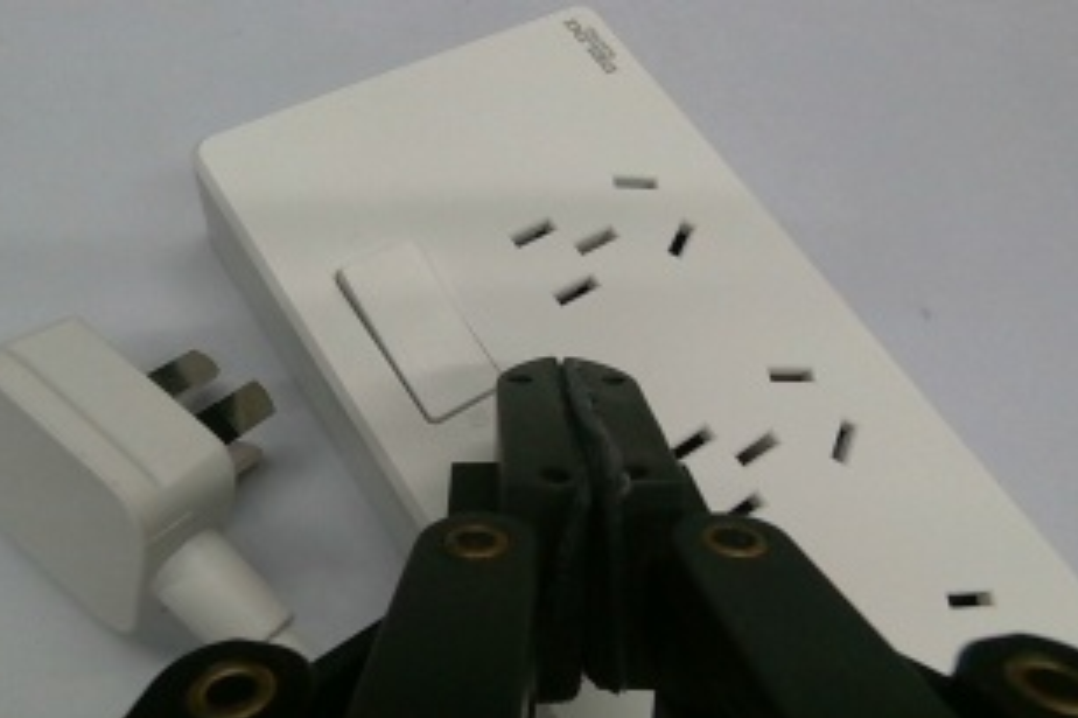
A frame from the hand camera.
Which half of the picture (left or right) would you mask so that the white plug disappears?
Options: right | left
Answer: left
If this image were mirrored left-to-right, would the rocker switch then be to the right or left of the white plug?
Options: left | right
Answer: left
